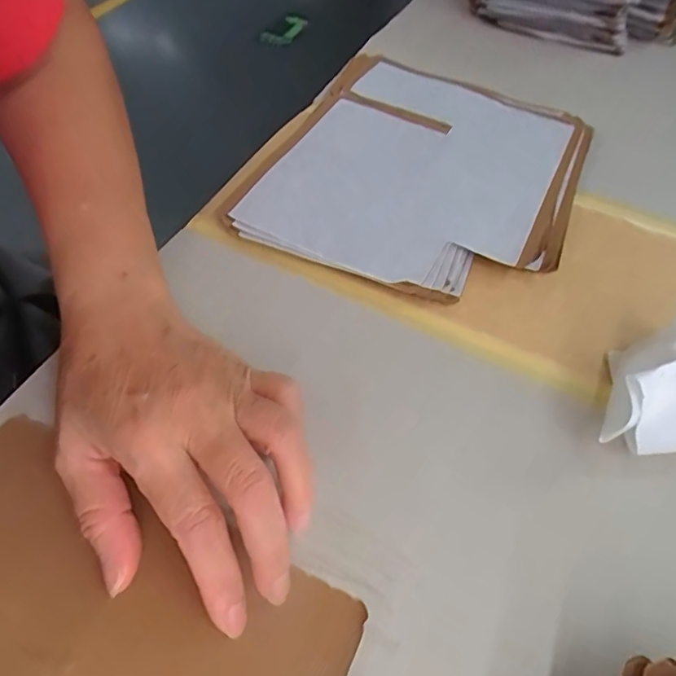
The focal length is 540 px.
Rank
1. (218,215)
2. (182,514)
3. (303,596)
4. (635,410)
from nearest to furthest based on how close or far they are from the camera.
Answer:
(182,514)
(303,596)
(635,410)
(218,215)

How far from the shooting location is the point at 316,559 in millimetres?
240

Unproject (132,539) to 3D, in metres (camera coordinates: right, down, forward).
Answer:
(-0.085, 0.084, 0.224)

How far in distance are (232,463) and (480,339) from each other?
0.557 feet

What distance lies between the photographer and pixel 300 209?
353 mm

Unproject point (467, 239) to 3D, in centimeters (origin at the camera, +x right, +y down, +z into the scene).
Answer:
(8.2, -6.3, 34.4)

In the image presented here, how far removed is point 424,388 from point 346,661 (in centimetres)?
13.9

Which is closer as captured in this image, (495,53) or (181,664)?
(181,664)

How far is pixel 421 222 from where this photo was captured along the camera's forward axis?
1.153 ft

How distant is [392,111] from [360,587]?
348 mm

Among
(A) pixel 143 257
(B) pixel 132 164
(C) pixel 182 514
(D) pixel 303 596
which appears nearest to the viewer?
(C) pixel 182 514

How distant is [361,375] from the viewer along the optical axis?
12.33 inches

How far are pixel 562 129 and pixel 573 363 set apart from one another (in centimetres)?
20.8

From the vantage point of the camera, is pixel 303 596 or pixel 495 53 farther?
pixel 495 53

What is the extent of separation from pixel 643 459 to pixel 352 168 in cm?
25.6

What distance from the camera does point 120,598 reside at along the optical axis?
219 millimetres

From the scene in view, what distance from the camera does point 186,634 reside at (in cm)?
21.7

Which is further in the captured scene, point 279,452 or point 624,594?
point 624,594

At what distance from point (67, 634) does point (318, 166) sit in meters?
0.305

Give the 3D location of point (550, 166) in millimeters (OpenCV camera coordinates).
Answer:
(151, -122, 383)

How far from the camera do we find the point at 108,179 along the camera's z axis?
29.5 centimetres

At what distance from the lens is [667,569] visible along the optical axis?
26.2 cm

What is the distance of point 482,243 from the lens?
343mm
